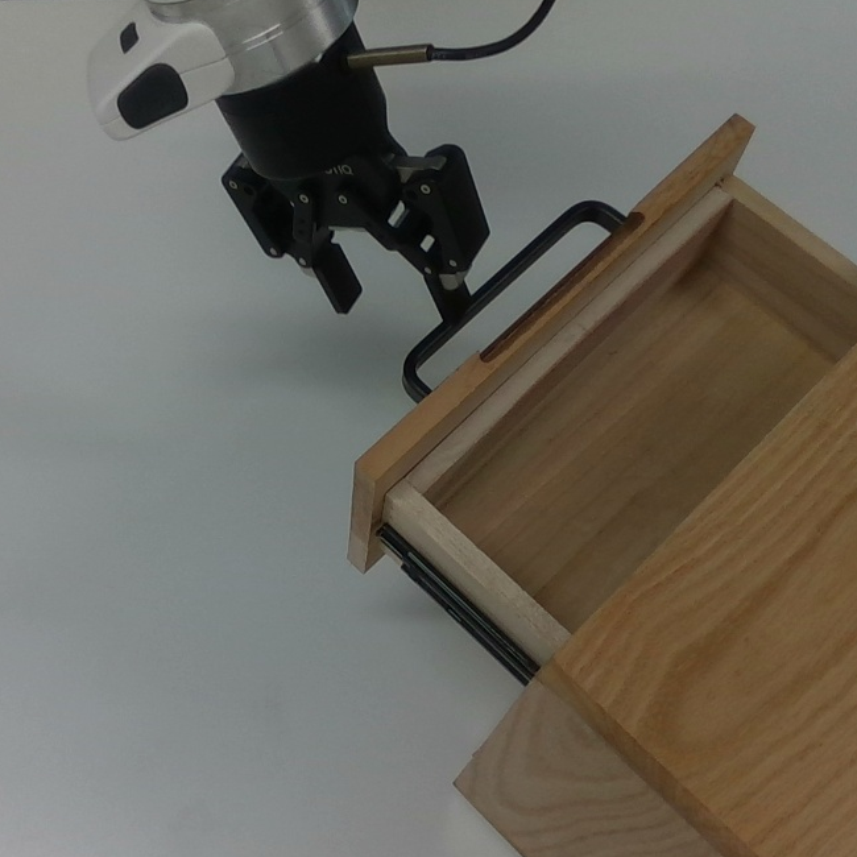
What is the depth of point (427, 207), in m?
0.566
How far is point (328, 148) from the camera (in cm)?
54.9
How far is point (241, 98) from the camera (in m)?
0.544
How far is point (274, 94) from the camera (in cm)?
53.3
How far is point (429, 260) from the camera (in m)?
0.597
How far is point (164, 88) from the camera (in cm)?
51.9
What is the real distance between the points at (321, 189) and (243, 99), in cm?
7.3
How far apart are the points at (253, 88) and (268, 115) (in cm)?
2.4
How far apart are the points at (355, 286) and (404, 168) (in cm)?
12.8
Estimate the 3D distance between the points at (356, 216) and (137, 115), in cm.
12.4
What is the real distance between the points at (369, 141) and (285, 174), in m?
0.043
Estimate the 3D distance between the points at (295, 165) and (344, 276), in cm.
12.8
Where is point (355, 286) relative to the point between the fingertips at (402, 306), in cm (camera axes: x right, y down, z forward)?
-2.6, -1.4, 2.1
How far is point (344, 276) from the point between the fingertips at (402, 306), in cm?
4.0
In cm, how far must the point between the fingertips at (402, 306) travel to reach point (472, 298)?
5.0
